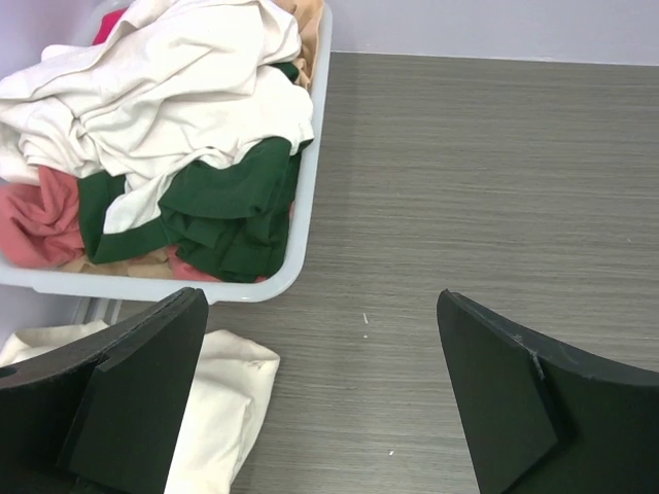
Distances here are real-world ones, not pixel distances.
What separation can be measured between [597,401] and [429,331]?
0.329m

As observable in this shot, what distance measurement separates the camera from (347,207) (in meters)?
0.443

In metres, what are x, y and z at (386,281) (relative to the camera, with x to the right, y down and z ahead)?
(0.056, 0.032, 0.406)

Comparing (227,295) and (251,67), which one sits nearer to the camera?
(227,295)

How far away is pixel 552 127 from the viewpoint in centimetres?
48.9

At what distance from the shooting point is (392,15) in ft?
1.638

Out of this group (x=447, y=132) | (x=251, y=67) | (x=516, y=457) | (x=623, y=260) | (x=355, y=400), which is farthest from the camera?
(x=447, y=132)

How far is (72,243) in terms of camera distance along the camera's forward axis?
1.124 ft

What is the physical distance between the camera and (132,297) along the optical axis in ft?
0.964

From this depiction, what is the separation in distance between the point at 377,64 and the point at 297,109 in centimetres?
25.3

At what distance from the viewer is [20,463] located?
62 mm

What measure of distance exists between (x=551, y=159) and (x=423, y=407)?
1.057 ft

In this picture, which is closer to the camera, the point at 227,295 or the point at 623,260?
the point at 227,295

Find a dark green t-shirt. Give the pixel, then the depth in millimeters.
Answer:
(232, 202), 306 millimeters

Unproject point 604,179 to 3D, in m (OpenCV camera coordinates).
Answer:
(0.313, -0.079, 0.456)

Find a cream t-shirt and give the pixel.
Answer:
(221, 413)

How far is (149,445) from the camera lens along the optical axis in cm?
10.3

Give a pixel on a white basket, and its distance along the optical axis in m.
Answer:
[302, 232], 0.316 m

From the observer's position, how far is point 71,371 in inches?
2.91

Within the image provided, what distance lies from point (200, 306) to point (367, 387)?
0.835ft
